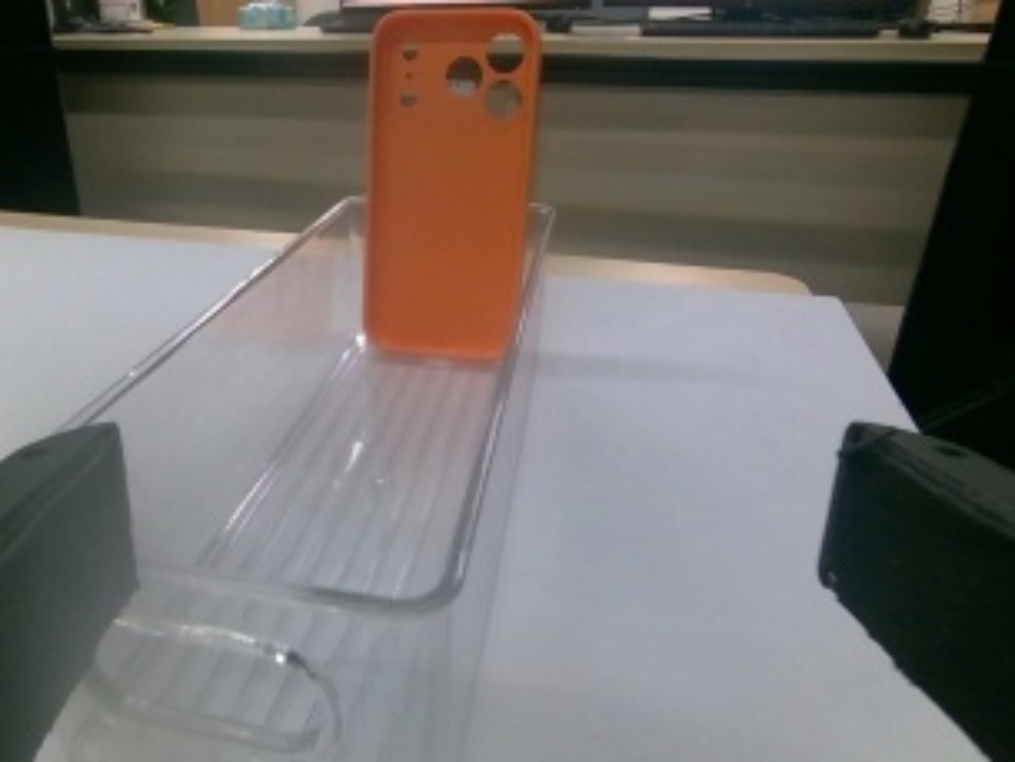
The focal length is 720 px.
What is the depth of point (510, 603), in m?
0.22
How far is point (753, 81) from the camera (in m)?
0.99
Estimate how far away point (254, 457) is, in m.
0.27
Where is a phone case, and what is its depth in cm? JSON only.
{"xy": [454, 58], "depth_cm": 31.9}
